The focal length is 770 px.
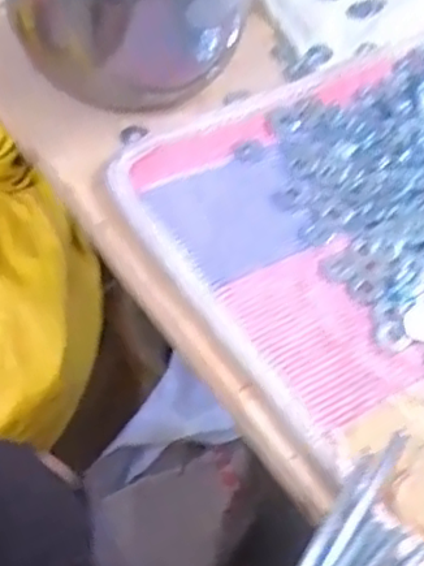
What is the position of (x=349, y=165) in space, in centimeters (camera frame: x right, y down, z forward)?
(8.7, -7.2, 51.1)

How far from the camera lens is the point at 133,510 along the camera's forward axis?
625 mm

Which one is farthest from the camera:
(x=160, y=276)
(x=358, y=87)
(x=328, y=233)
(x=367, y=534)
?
(x=358, y=87)

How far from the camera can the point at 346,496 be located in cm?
31.2

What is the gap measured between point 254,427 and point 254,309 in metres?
0.07

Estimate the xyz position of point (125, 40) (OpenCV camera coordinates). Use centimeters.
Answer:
(-5.4, -14.7, 50.7)

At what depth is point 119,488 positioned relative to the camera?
62.6cm

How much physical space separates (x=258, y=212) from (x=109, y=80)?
0.444 feet

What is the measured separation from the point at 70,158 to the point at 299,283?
0.560ft

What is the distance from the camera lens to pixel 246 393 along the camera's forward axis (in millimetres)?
388

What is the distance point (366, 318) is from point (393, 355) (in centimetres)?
2.7

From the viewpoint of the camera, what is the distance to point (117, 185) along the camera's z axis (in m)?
0.46

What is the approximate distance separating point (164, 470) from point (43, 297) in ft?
0.79

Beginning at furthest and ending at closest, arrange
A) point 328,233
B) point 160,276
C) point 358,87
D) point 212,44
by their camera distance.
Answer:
point 358,87 → point 212,44 → point 328,233 → point 160,276

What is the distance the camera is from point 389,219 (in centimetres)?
47.7

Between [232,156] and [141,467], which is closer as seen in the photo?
[232,156]

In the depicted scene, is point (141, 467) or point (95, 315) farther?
point (141, 467)

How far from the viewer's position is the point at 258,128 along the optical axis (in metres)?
0.53

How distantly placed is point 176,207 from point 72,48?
14.9cm

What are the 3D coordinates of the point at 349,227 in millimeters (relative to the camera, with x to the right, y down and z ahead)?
(81, -32, 474)

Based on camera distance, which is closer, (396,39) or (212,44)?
(212,44)

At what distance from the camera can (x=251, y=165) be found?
0.50 meters

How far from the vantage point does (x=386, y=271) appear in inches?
17.72
